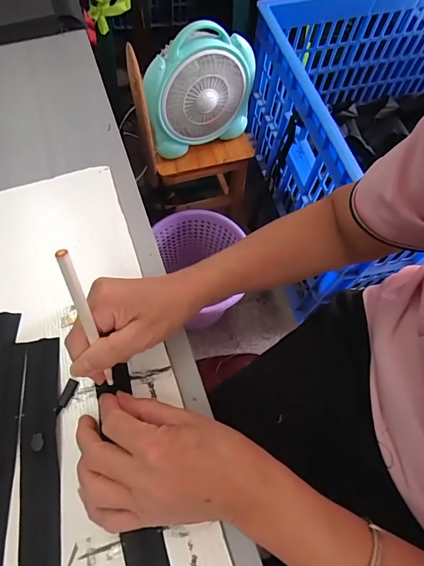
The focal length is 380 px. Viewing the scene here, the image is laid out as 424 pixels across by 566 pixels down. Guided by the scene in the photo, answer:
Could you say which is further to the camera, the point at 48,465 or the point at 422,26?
the point at 422,26

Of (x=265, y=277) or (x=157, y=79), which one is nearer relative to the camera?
(x=265, y=277)

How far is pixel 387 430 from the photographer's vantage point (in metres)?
0.39

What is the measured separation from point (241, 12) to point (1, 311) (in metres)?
0.85

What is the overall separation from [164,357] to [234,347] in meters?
0.77

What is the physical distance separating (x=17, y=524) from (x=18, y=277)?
0.695 feet

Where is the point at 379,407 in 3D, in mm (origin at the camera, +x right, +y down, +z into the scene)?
(162, 121, 398)

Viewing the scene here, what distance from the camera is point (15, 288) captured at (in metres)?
0.36

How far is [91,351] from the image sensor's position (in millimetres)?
289

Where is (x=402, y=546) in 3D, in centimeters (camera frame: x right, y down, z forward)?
(13.2, 18.4, 29.1)

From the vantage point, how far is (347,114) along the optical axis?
1091 mm

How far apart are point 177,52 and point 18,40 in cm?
26.7

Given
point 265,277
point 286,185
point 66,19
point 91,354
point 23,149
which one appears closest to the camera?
point 91,354

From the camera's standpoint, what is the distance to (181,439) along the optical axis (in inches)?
10.66

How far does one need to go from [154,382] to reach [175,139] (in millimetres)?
594

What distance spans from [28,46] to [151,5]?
106.0 centimetres

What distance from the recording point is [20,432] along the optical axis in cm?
30.9

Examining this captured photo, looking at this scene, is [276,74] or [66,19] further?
[276,74]

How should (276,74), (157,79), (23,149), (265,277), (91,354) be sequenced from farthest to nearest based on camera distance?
(276,74) > (157,79) > (23,149) > (265,277) > (91,354)

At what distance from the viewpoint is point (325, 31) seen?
92.3 cm

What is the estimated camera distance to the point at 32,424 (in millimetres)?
311

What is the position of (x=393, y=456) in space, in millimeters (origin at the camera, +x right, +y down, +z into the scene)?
(165, 160, 380)

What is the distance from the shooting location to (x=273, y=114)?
3.067 ft
